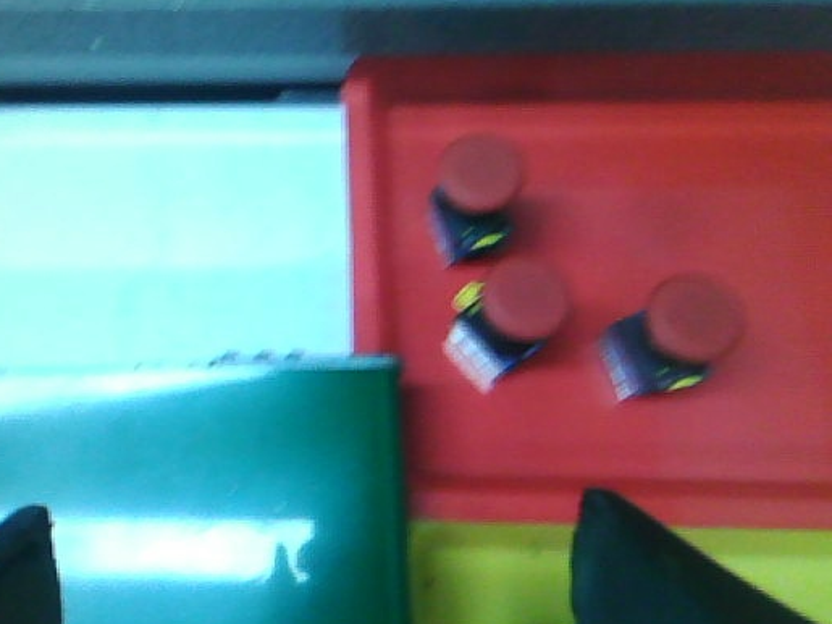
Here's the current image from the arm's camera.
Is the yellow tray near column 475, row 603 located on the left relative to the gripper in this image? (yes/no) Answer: No.
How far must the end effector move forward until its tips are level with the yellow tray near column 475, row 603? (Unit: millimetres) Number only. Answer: 200
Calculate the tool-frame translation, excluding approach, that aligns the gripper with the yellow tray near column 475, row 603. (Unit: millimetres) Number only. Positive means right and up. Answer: [73, -169]
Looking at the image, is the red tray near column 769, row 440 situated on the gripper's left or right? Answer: right
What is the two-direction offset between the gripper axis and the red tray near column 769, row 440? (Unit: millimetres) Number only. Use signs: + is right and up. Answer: [216, -105]
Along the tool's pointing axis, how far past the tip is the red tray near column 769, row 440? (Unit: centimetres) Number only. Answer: 23.7
